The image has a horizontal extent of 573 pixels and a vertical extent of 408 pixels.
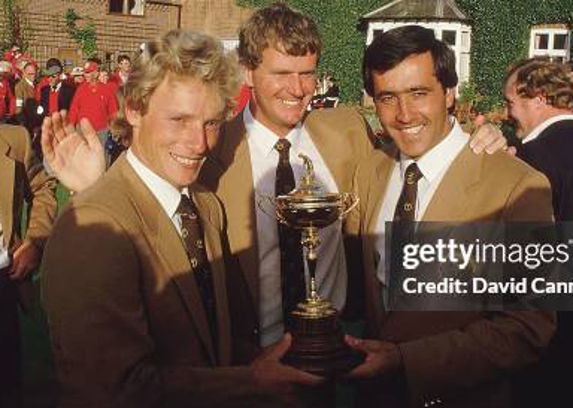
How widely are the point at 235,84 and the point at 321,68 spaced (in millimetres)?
26542

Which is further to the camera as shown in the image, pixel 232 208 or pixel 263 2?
pixel 263 2

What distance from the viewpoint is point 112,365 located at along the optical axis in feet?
5.85

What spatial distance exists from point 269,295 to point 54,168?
3.25 feet

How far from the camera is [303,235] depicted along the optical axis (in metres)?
2.26

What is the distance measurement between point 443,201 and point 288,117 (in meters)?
0.86

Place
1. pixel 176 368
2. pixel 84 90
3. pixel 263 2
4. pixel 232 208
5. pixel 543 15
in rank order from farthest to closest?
pixel 263 2 → pixel 543 15 → pixel 84 90 → pixel 232 208 → pixel 176 368

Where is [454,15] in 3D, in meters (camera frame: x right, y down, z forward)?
(6.27, -7.02, 24.41)

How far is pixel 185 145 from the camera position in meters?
2.09

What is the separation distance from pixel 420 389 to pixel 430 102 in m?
1.01

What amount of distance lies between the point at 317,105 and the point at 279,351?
49.0 ft

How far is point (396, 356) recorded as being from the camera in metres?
2.14

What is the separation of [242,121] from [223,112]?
2.64 ft

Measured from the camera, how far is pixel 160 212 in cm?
206

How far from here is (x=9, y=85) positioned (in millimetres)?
12563

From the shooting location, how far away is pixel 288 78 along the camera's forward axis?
9.61 feet

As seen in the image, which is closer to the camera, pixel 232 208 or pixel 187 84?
pixel 187 84

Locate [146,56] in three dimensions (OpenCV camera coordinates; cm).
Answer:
(-45, -48, 213)

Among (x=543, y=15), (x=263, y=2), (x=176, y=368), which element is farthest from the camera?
(x=263, y=2)

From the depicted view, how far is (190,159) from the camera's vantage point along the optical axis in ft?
6.89

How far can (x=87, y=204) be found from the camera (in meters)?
1.90

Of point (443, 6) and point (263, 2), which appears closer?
point (443, 6)

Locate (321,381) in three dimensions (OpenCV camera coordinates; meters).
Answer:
(0.10, 0.50, 1.92)
